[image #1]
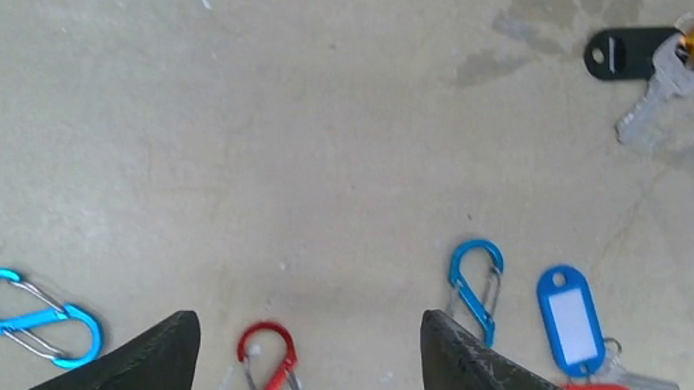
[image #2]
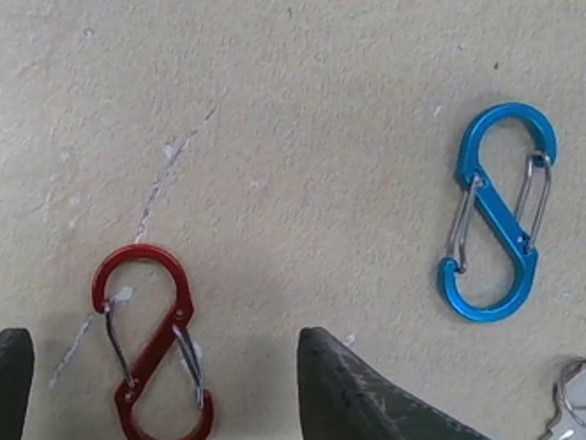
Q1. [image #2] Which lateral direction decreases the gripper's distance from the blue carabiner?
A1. right

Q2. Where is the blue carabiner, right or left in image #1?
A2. left

